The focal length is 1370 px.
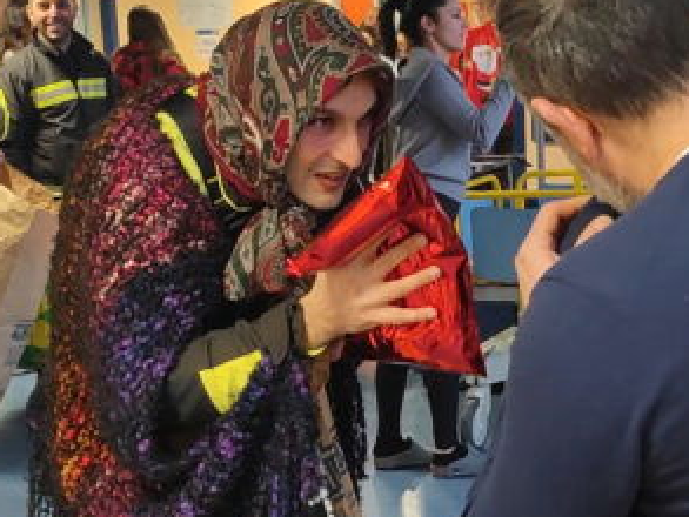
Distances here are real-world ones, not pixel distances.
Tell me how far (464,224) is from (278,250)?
11.1ft

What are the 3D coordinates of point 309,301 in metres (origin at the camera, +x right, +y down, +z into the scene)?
(-0.04, 0.05, 1.52)

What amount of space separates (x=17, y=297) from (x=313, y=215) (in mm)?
3194

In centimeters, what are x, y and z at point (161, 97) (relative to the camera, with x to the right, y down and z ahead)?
(-21, -19, 167)

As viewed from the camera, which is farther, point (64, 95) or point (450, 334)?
point (64, 95)

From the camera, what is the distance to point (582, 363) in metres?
0.96

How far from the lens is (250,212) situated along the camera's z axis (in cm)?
162

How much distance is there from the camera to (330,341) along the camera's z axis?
1.53 m

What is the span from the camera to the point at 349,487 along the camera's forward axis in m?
1.74

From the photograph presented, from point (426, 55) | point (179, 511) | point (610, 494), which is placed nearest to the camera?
point (610, 494)

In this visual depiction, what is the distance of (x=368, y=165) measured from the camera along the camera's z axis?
174cm

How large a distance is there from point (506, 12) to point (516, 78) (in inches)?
2.2

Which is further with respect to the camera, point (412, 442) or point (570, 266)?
point (412, 442)

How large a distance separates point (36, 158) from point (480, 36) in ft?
9.50

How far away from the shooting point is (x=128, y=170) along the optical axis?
1.60 metres

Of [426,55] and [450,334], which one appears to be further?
[426,55]

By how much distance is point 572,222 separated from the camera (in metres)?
1.42

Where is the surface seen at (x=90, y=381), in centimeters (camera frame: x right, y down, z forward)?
(-28, 14, 159)

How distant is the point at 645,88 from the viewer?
1062 millimetres

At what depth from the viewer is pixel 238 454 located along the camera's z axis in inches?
59.3

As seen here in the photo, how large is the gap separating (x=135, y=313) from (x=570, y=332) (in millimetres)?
675

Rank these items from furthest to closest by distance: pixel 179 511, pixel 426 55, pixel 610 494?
pixel 426 55
pixel 179 511
pixel 610 494

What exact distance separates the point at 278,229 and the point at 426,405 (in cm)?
386
